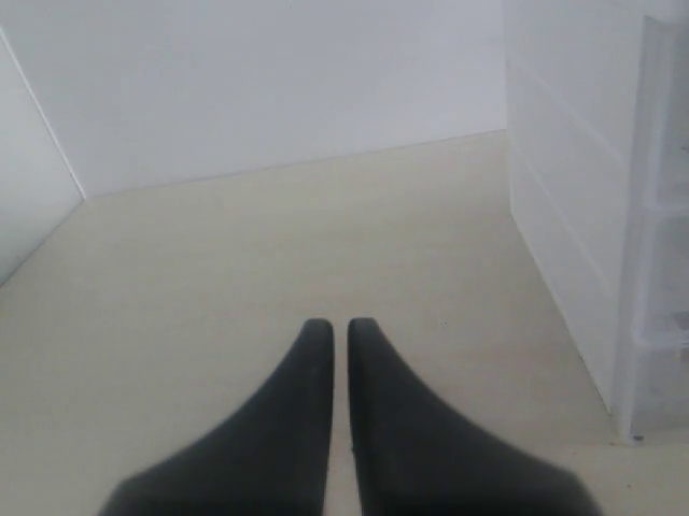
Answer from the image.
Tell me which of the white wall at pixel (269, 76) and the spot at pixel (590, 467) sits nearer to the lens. The spot at pixel (590, 467).
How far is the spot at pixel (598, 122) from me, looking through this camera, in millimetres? ~218 millimetres.
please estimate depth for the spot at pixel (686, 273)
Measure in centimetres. ~20.5 centimetres.
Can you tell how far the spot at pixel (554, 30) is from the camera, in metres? ~0.258 metres.
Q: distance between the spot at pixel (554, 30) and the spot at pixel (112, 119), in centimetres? ~50.3 centimetres.
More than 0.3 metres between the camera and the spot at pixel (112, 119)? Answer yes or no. Yes.
